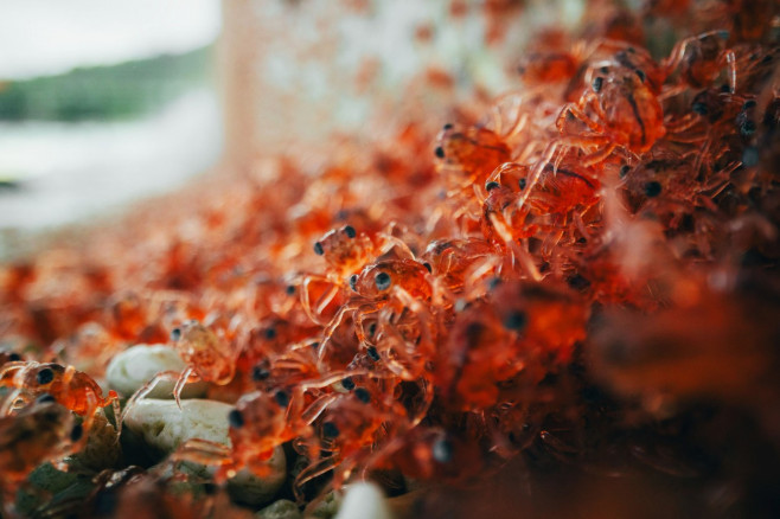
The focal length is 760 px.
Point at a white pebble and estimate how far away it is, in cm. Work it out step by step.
Location: (202, 427)
Edges: (136, 403), (281, 485)
Apparent span = sqrt((281 - 136)^2 + (485 - 403)^2) = 167 px
True span: about 1.3 cm
Distance = focal length * true span / apparent span = 760 * 1.3 / 167 = 5.9 cm
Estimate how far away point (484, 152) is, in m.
0.07
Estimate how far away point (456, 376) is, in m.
0.05
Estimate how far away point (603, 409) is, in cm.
5.1
